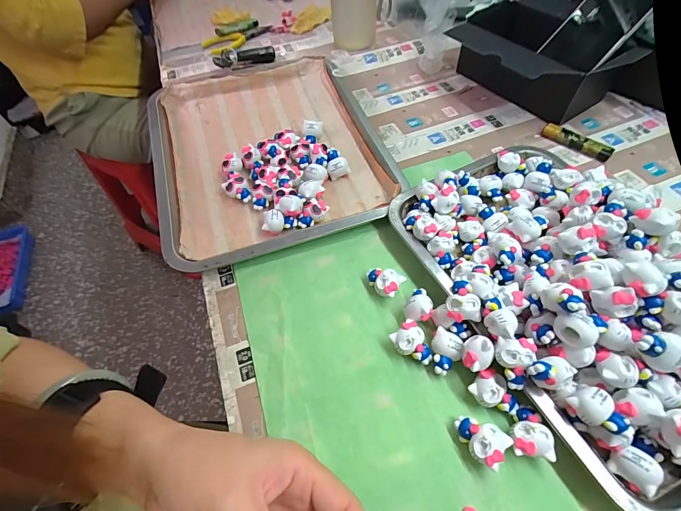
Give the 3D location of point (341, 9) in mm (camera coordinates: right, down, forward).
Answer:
(2, -409, 563)

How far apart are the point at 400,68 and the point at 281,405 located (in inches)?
20.44

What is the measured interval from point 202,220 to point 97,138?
2.274 feet

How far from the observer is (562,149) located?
1.368 ft

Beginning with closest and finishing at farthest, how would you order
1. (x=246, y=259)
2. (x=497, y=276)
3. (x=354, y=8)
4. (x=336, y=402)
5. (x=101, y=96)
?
(x=336, y=402)
(x=497, y=276)
(x=246, y=259)
(x=354, y=8)
(x=101, y=96)

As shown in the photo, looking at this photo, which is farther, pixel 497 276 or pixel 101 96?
pixel 101 96

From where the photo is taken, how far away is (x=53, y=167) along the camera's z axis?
71.40 inches

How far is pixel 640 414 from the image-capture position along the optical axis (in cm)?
21.5

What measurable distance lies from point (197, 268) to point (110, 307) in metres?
1.13

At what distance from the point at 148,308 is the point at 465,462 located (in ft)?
4.01

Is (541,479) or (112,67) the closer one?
(541,479)

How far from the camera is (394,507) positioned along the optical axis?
22.1cm

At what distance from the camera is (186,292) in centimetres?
123.5

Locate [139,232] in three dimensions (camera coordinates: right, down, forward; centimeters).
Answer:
(-73.6, -8.3, 124.1)

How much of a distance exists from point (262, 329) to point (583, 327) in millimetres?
242

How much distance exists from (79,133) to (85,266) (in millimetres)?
723

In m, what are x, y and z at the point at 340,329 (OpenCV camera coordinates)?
(0.000, 0.065, 0.299)

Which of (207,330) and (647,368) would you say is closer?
(647,368)

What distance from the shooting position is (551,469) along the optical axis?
0.750 ft

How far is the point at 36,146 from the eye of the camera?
1.92m

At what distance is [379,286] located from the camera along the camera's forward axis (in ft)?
0.99

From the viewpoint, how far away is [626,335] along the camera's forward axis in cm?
22.9

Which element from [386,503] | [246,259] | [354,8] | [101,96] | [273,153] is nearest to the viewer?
[386,503]
